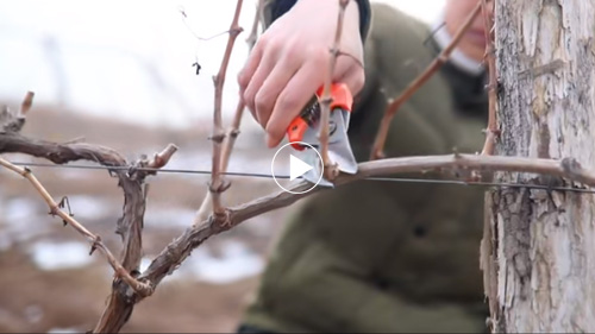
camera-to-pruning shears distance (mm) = 1095
